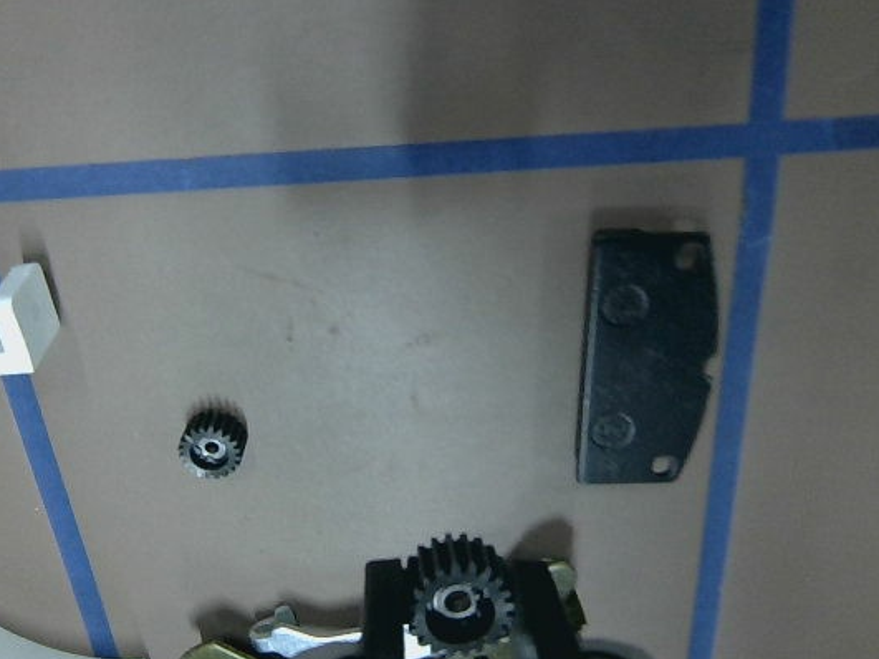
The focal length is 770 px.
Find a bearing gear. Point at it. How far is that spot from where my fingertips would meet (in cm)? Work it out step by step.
Where the fingertips would meet: at (456, 608), depth ~ 16.0 cm
Bearing gear: at (461, 586), depth ~ 14.8 cm
Ahead = object depth - fingertip depth = 14.8 - 16.0 = -1.2 cm
Right of the fingertips ~ 0.0 cm
Down from the fingertips ~ -0.9 cm
Straight-line distance = sqrt(ahead**2 + right**2 + down**2) = sqrt((-1.2)**2 + 0.0**2 + (-0.9)**2) = 1.5 cm
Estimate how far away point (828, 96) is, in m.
0.218
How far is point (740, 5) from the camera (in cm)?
20.8
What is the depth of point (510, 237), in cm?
23.7
